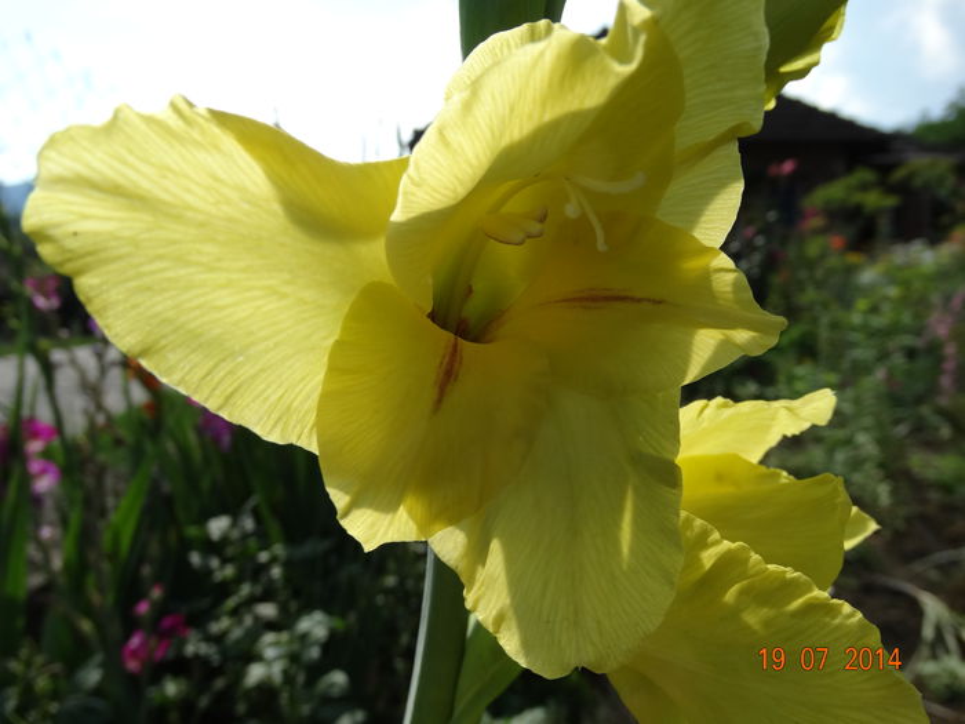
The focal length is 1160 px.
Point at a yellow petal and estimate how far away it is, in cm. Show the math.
Position in the image: (214, 251)
Opposite edges: (46, 146), (335, 328)
Apparent size = √((335 - 46)² + (328 - 146)²) = 342 px
Physical size ≈ 5.0 cm
Distance = focal length · physical size / apparent size = 1160 · 5.0 / 342 = 17.0 cm
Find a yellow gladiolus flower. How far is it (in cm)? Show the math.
Position in the image: (761, 589)
Opposite edges: (742, 404), (775, 721)
Apparent size = √((775 - 742)² + (721 - 404)²) = 319 px
Physical size ≈ 5.5 cm
Distance = focal length · physical size / apparent size = 1160 · 5.5 / 319 = 20.0 cm
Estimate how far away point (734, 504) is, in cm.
21.7
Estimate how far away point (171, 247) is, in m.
0.168
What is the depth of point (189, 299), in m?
0.169
